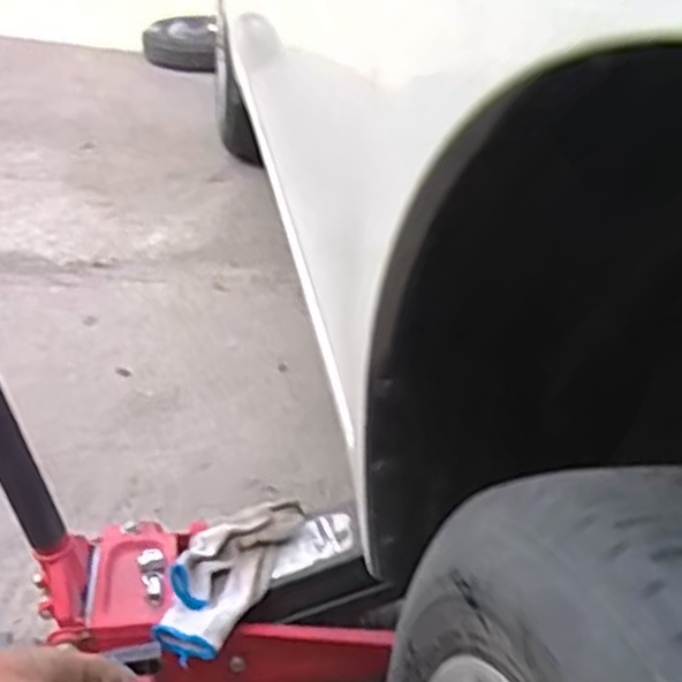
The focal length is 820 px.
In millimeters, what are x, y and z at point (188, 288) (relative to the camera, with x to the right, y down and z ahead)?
(-354, -116, 1931)

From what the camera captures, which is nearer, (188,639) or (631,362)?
(631,362)

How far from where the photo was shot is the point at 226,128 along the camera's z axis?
2.764 meters

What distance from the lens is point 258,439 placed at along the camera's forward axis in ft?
4.700

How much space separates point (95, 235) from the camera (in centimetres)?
232.3

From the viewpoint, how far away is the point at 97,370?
1.583m

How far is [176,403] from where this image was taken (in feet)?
4.951

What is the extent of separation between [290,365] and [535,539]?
127.3cm

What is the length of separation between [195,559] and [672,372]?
0.558m

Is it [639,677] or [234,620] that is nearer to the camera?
[639,677]

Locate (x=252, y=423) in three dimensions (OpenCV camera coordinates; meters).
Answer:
(-0.159, 0.152, 1.473)

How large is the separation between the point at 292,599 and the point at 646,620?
2.276 feet

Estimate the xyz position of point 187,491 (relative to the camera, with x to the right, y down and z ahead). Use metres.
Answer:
(-0.244, 0.241, 1.284)

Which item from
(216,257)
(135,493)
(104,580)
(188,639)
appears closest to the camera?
(188,639)

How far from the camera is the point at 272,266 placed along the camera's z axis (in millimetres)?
2115

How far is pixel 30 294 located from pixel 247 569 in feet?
3.988

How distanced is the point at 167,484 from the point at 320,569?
465 mm

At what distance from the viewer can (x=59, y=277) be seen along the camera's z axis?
202.5 cm

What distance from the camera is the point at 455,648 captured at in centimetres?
46.5

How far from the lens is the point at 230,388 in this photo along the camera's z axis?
1560 millimetres

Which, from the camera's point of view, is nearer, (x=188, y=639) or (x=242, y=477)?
(x=188, y=639)

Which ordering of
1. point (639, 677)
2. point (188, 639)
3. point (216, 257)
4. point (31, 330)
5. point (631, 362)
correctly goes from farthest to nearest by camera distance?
1. point (216, 257)
2. point (31, 330)
3. point (188, 639)
4. point (631, 362)
5. point (639, 677)

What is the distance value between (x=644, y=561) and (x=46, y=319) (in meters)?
1.659
